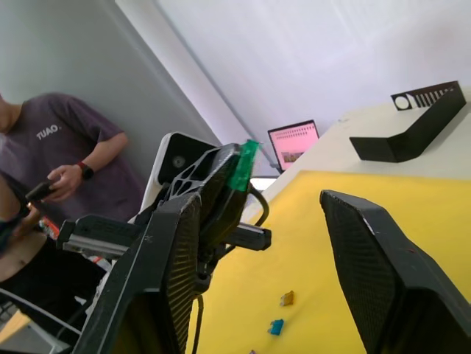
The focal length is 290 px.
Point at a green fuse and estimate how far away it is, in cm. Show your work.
Location: (243, 164)
Endpoints: (236, 189), (253, 140)
Span in the image = sqrt((253 - 236)^2 + (189 - 140)^2) = 52 px
True span ≈ 2.1 cm
Depth = focal length * true span / span in the image = 290 * 2.1 / 52 = 11.7 cm
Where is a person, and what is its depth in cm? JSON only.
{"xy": [44, 161], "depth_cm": 107.1}
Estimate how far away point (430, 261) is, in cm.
6.3
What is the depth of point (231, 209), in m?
0.122
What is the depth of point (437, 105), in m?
0.558
